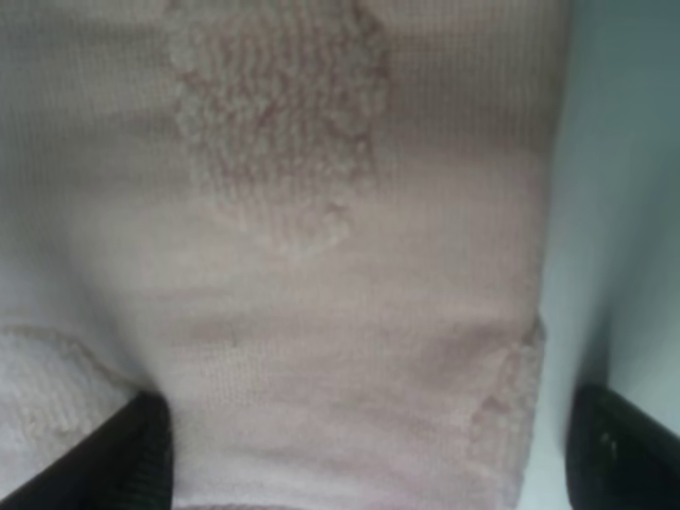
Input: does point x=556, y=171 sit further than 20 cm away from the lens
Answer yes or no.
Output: No.
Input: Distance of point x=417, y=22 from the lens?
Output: About 9.1 cm.
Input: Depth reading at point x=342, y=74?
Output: About 9.4 cm.
